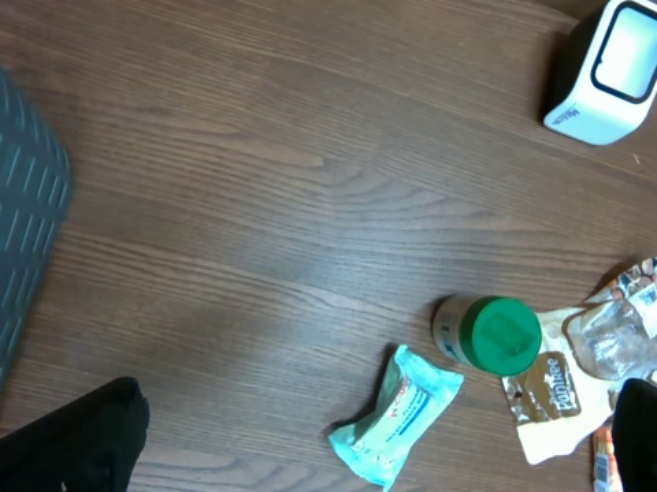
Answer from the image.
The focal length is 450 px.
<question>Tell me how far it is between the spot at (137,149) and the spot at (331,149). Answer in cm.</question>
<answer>~17.4 cm</answer>
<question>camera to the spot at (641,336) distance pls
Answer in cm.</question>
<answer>~43.5 cm</answer>
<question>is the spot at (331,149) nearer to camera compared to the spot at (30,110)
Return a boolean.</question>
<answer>false</answer>
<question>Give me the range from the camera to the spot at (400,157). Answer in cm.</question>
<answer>~44.6 cm</answer>
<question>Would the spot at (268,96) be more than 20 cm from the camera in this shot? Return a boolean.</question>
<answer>true</answer>
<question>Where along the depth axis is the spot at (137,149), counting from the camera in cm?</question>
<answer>~40.6 cm</answer>
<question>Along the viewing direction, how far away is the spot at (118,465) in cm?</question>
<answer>~9.0 cm</answer>
